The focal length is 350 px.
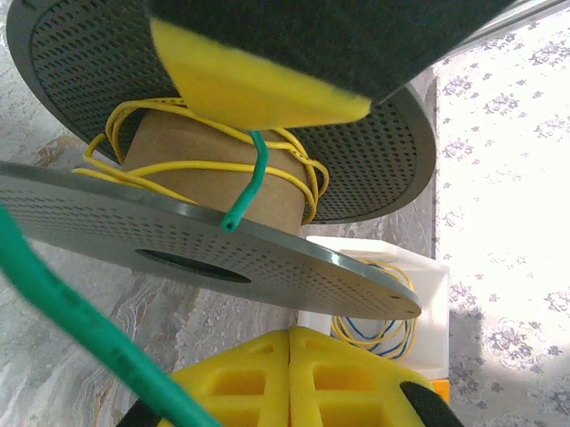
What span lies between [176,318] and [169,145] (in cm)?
17.0

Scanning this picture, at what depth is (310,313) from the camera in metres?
0.303

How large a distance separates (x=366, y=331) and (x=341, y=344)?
0.319m

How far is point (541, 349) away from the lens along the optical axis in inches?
16.98

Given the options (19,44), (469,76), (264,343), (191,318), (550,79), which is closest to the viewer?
(264,343)

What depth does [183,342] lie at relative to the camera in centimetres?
25.8

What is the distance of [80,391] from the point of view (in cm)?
21.2

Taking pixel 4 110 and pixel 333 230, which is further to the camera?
pixel 333 230

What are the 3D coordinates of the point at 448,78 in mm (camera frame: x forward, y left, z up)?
(605, -284, 237)

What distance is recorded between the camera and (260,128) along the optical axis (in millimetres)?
73

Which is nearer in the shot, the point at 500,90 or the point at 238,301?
the point at 238,301

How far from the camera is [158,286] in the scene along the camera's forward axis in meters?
0.250

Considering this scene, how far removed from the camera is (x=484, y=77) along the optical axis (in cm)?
55.9

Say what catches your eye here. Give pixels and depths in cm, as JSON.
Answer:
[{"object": "core", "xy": [203, 146], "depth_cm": 12.5}]

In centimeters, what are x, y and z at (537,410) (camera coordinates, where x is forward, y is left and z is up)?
(42.2, -30.8, -24.1)

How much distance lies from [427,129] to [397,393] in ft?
0.312

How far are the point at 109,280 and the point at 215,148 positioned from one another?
15.4cm

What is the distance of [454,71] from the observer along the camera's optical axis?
1.967ft
